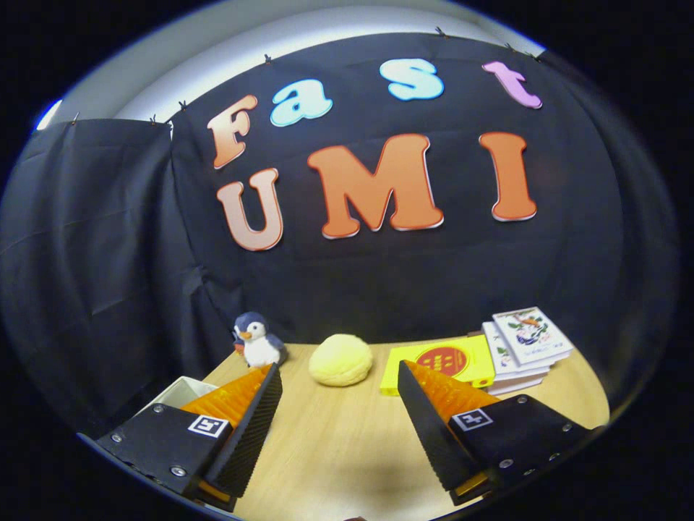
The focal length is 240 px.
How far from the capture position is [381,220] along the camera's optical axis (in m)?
0.68

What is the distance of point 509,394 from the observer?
1.147 feet

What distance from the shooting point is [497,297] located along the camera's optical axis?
0.62 metres

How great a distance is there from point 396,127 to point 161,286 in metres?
1.16

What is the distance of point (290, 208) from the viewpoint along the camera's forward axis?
76.9 cm

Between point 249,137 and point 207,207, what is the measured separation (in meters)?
0.41

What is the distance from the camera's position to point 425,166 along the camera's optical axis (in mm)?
595

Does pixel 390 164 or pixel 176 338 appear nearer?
pixel 390 164

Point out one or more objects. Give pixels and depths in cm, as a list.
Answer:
- white box (180, 391): 35.6 cm
- toy penguin (256, 340): 63.0 cm
- yellow book (446, 359): 48.8 cm

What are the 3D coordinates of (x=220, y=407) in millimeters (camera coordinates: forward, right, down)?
(80, -60, 79)

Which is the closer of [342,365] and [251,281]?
[342,365]

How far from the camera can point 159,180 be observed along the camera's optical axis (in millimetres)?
841

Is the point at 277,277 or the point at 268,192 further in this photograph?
the point at 277,277

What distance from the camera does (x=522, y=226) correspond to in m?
0.55

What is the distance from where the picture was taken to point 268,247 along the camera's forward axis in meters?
0.85

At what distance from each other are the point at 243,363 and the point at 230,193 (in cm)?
74.4

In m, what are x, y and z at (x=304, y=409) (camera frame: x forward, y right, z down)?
(0.466, -0.100, 0.419)

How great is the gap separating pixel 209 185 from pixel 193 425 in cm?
108.7
